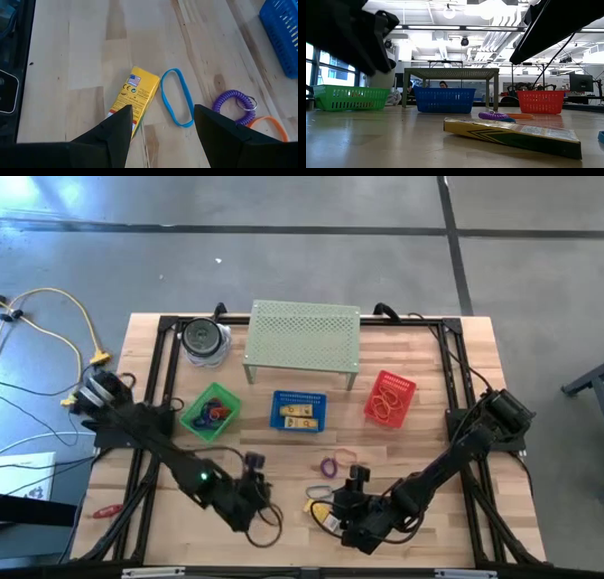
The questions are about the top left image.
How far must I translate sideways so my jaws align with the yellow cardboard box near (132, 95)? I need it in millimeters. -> 33 to the left
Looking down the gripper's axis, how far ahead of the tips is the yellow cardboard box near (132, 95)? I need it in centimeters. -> 6.4
